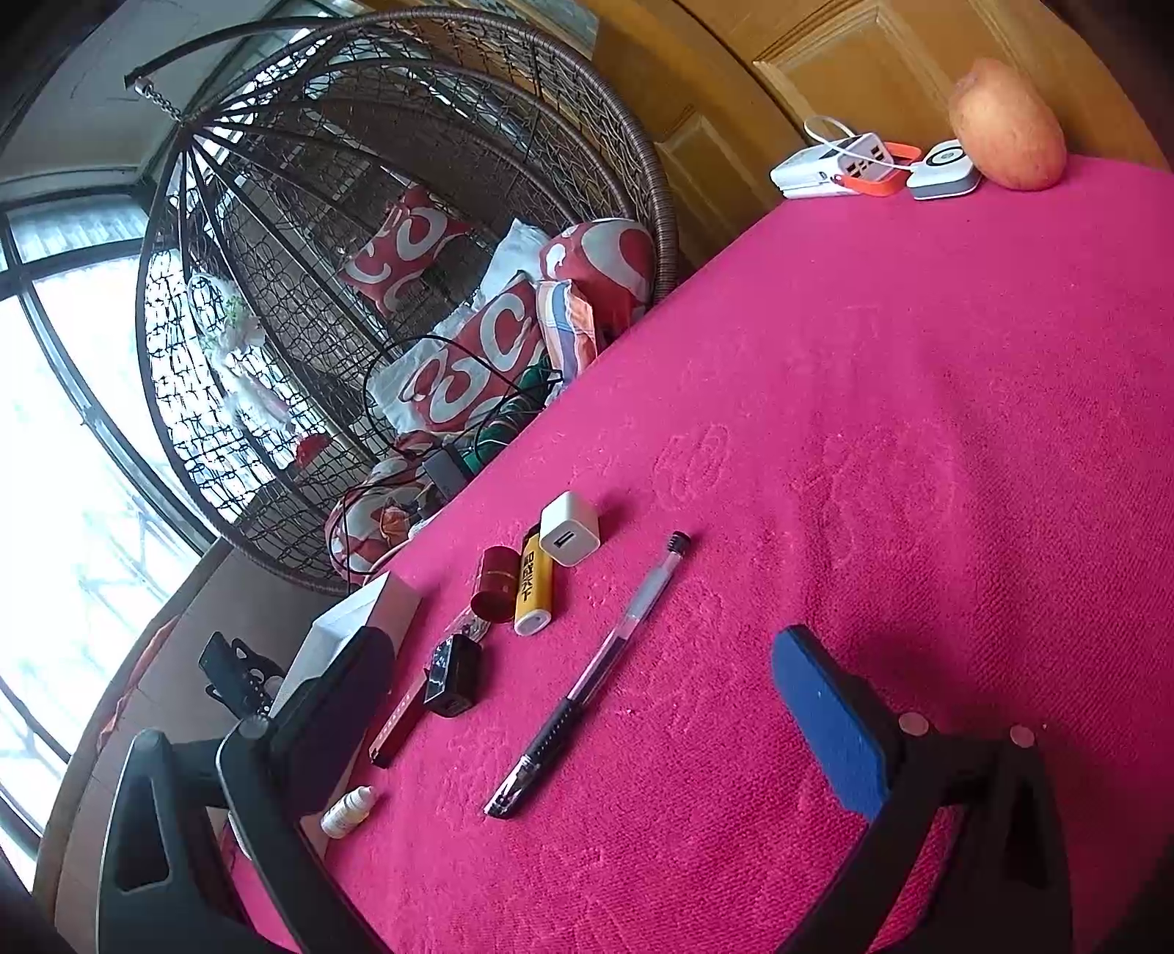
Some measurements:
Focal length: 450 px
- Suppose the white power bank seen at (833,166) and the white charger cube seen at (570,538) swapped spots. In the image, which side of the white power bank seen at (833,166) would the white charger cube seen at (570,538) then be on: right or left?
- Right
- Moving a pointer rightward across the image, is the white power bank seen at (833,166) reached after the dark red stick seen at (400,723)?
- Yes
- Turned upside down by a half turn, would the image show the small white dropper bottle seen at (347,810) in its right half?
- Yes
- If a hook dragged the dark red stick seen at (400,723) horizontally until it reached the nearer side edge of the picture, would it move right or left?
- Left
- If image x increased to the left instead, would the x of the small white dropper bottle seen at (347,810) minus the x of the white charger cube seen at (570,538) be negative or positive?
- Positive
